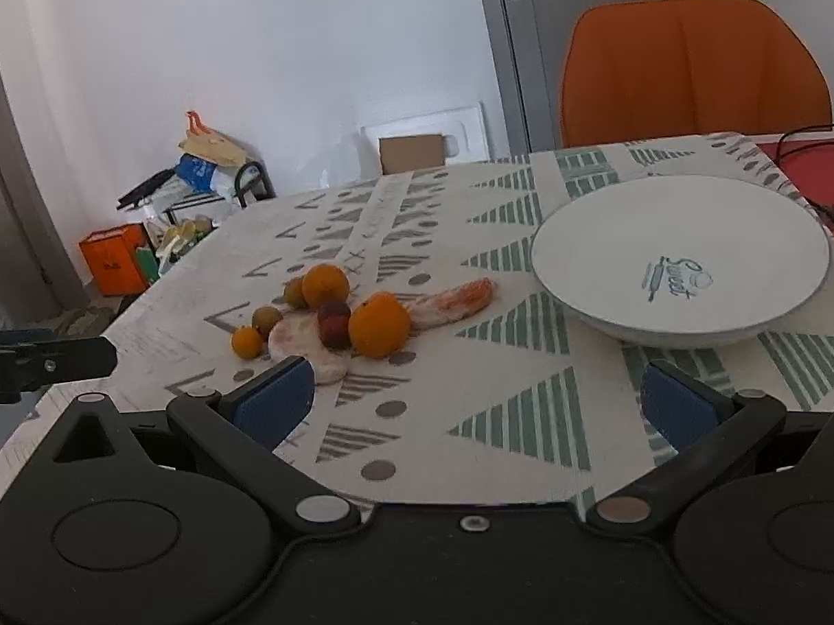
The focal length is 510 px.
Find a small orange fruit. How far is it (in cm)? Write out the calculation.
Pixel: (377, 323)
Endpoints: (354, 347), (403, 307)
Size in pixels = √((403 − 354)² + (347 − 307)²) = 63 px
Physical size ≈ 4.3 cm
Distance = focal length × physical size ÷ size in pixels = 510 × 4.3 ÷ 63 = 34.8 cm
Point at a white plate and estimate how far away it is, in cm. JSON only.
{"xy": [659, 261], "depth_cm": 36.3}
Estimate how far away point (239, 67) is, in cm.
180.8
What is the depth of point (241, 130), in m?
1.926
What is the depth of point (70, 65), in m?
1.828
